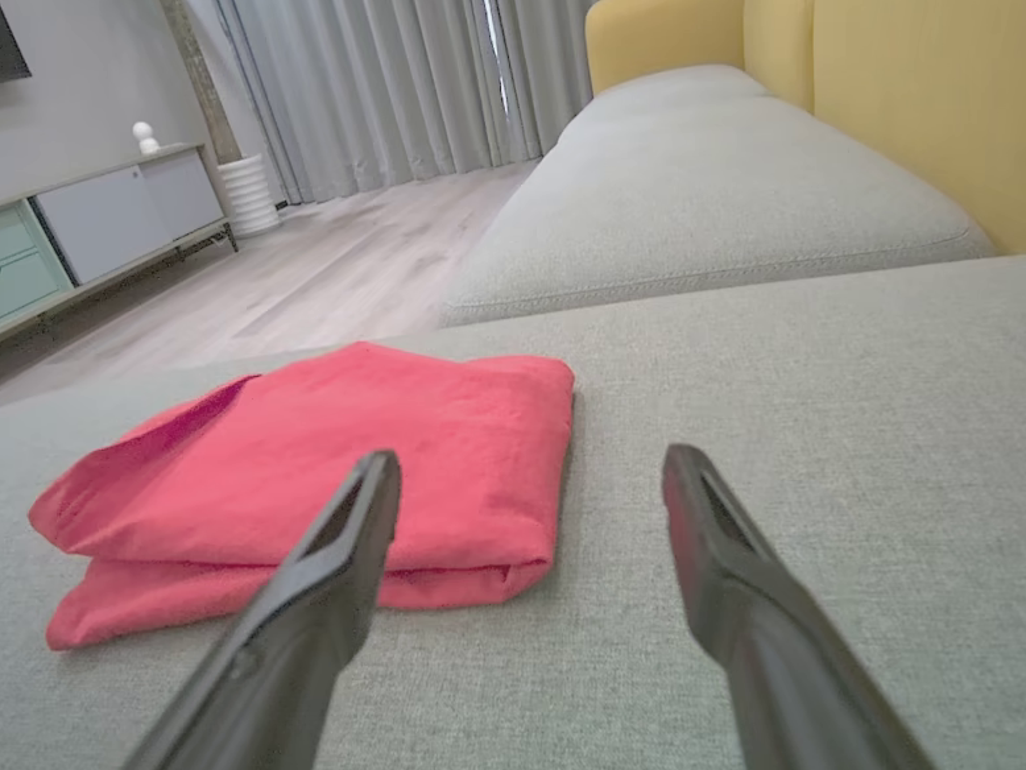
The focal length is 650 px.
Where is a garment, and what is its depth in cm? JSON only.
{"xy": [189, 504], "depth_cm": 26.2}
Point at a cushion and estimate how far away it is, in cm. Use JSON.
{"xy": [699, 190], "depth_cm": 72.1}
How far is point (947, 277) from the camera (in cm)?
39.3
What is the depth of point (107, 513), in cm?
27.4
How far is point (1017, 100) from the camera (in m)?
0.557
